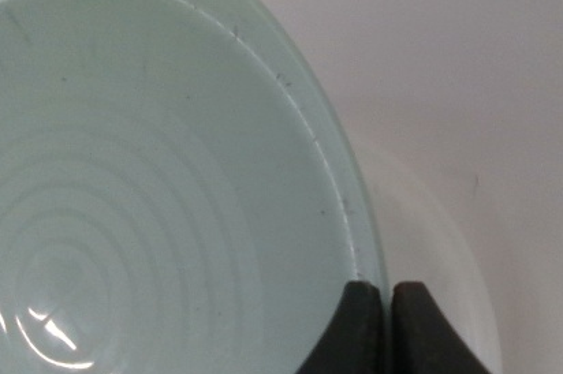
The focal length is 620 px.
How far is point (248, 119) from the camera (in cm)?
14.1
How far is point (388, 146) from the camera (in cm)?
23.5
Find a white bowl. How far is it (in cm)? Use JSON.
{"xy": [451, 264], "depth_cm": 21.8}
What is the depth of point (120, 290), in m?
0.15
